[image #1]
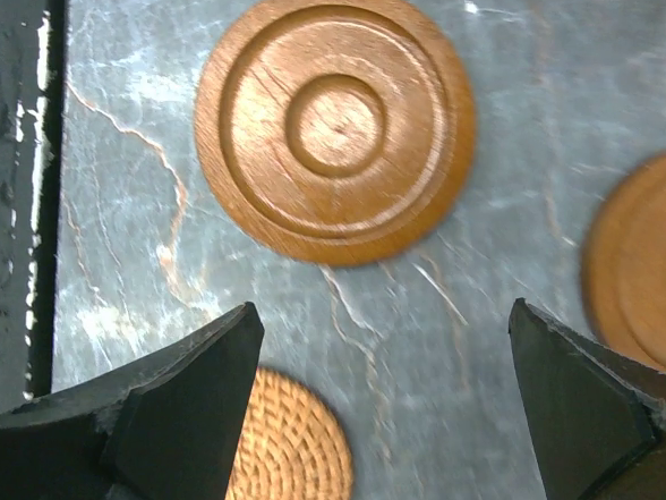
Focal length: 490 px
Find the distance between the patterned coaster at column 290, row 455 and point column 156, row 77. About 16.4cm.
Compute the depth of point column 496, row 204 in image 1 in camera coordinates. About 20.1cm.
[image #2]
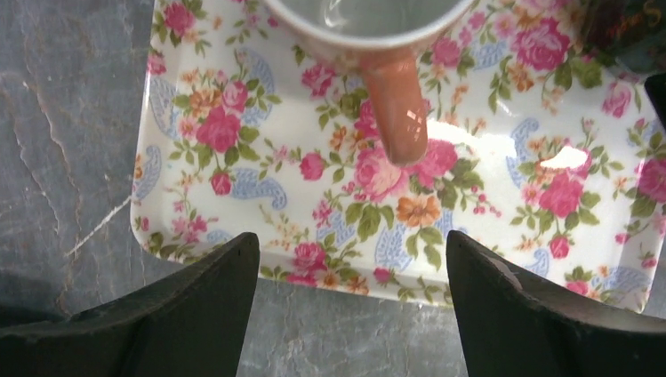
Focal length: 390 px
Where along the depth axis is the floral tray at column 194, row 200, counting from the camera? About 23.0cm.
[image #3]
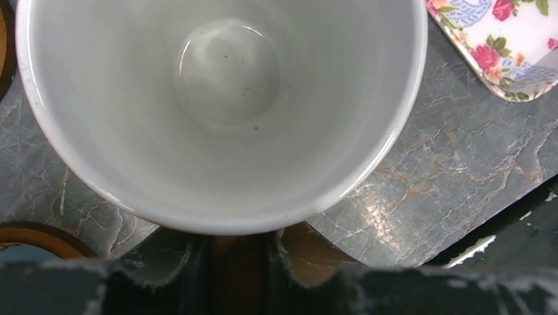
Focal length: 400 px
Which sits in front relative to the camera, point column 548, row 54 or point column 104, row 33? Point column 104, row 33.
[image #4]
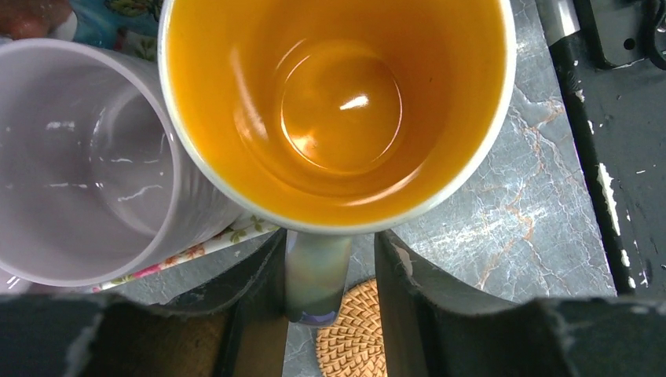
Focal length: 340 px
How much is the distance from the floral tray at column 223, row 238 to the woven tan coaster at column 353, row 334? About 10.1cm.
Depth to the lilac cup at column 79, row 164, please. About 18.4cm.
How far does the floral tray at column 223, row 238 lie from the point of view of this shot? About 20.4cm.
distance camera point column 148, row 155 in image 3 About 9.8cm.
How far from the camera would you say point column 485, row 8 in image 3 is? About 23.9cm.
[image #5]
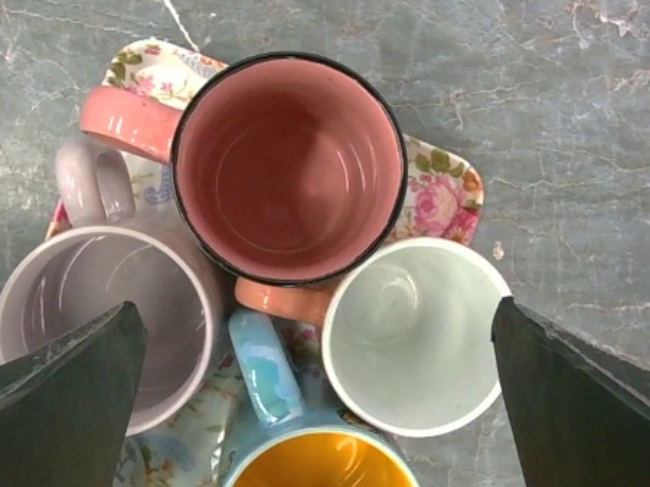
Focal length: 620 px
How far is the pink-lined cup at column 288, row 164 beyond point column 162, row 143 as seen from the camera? About 10.9cm.
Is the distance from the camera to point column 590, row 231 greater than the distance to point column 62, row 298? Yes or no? Yes.
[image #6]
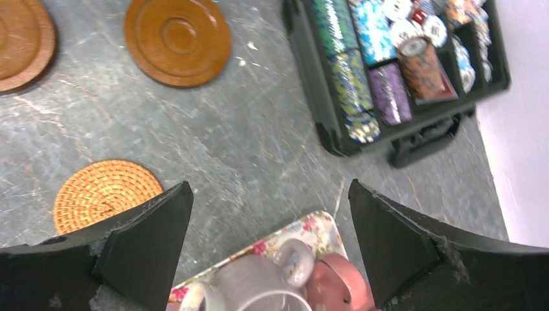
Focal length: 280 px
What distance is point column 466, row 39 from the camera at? About 40.4cm.
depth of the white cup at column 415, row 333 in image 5 About 33.8cm.
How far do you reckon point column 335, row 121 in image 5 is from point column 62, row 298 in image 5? About 16.5cm.
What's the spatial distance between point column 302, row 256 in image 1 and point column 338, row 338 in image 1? About 3.9cm.
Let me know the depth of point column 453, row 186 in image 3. About 25.2cm.
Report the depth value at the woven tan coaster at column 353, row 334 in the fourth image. About 21.3cm.
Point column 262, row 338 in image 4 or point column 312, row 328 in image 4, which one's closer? Point column 262, row 338 in image 4.
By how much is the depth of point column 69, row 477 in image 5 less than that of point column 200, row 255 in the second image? 11.6cm.
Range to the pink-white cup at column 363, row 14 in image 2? About 21.5cm.
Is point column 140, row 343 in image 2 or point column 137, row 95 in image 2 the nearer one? Point column 140, row 343 in image 2.
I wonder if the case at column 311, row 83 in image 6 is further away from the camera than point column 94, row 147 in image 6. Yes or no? Yes.
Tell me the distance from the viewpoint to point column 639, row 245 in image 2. About 21.0cm.
